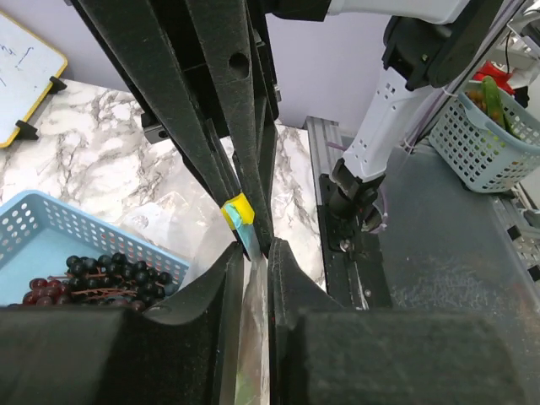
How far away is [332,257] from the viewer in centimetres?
62.6

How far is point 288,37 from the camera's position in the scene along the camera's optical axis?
2.333 feet

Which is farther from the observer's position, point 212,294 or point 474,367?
point 212,294

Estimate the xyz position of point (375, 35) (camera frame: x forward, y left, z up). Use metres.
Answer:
(0.708, -0.222, 0.369)

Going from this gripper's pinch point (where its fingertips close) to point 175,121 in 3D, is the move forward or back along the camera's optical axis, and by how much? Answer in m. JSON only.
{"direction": "back", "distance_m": 0.019}

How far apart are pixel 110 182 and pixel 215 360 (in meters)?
0.607

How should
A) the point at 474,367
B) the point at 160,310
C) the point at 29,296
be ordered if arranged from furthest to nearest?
the point at 29,296
the point at 160,310
the point at 474,367

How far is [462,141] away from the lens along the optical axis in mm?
853

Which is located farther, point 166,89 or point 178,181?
point 178,181

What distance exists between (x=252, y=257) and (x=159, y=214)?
1.575 ft

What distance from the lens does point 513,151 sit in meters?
0.749

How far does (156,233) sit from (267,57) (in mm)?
458

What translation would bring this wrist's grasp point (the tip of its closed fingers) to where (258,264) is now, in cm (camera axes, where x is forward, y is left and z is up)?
(-0.1, -0.1, -0.7)

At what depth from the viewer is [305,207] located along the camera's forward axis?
2.256 feet

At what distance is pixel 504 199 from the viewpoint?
888 millimetres

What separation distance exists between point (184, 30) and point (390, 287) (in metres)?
0.599

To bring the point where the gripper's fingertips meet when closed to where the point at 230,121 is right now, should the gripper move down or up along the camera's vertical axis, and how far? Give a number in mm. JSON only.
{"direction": "up", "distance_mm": 52}

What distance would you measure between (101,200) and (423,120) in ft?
2.419

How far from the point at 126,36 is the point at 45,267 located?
0.480 m

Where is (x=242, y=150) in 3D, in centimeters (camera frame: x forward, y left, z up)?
(13.5, 1.2, 2.3)

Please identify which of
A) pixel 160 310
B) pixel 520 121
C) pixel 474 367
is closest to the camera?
pixel 474 367

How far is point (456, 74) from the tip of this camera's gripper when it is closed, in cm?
38.0

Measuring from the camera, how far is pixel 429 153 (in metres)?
0.925

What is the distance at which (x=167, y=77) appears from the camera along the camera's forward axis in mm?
124

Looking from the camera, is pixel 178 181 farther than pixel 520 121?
No

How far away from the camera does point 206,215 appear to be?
1.997 feet

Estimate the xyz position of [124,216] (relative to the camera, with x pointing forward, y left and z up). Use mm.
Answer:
(563, 254, -16)
